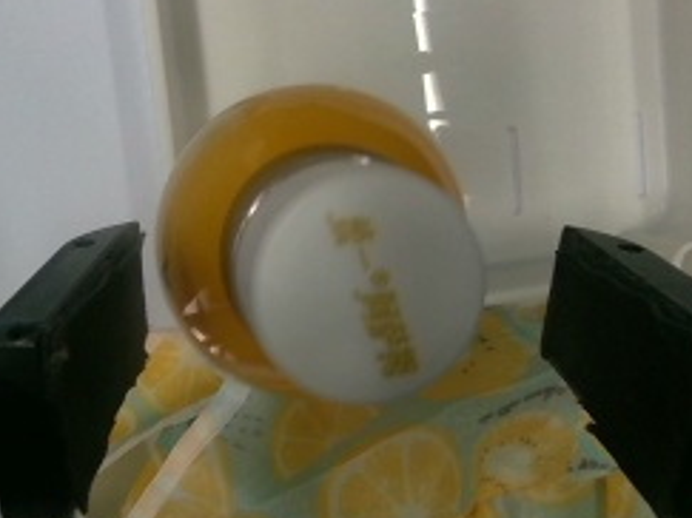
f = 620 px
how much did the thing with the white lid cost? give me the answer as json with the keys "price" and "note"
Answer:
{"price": null, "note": "can't tell the price from the photo"}
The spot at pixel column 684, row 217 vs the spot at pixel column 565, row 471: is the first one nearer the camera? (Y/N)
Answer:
N
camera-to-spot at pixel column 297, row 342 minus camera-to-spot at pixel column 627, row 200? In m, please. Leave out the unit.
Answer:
-0.167
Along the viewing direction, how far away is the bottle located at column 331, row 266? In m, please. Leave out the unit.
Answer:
0.098
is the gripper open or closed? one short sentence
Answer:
the gripper is open.
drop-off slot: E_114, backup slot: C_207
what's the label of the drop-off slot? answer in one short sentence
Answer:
the drop-off slot is E_114.
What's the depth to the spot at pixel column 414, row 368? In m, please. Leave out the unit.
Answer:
0.104
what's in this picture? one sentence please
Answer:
an amber-coloured bottle with a white cap and gold writing sits between two black gripper jaws, with a white surface behind it and a lemon-print material below.
